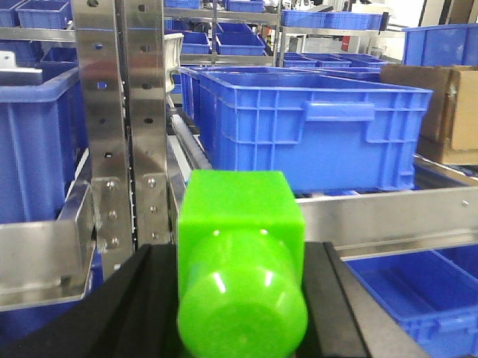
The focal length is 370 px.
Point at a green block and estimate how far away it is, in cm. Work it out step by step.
Position in the image: (241, 223)
Edges: (177, 264), (303, 264)
Size in the image = 303 − 177 = 126 px
True size ≈ 3.0 cm
Distance from the camera = focal length × true size ÷ size in the image = 370 × 3.0 ÷ 126 = 8.8 cm
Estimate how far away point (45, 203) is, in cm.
43.2
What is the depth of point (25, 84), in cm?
40.8
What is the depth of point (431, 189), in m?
0.676
